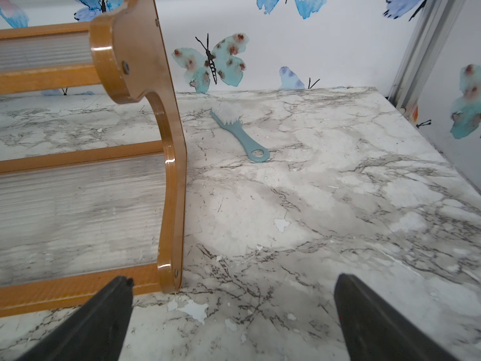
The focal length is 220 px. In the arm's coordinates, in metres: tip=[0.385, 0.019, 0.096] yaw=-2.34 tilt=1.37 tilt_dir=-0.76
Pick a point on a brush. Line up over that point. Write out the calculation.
Brush: pixel (238, 131)
Spot straight below the gripper: (235, 351)
Error right in the picture ≈ 0.010 m
Error up in the picture ≈ 0.259 m
Picture right, in the arm's axes = (cos(yaw), sin(yaw)) = (cos(-2.34), sin(-2.34)) = (-0.696, -0.718)
Picture up, in the arm's axes = (-sin(yaw), cos(yaw)) = (0.718, -0.696)
Move = error right × picture right + error up × picture up = 0.010 × (-0.696, -0.718) + 0.259 × (0.718, -0.696) = (0.179, -0.187) m
Goal = tip + move = (0.385, 0.019) + (0.179, -0.187) = (0.564, -0.168) m
Length of the move = √(0.179² + (-0.187)²) = 0.259 m
Lined up already (within 0.02 m)? 0.259 ≥ 0.02, so no
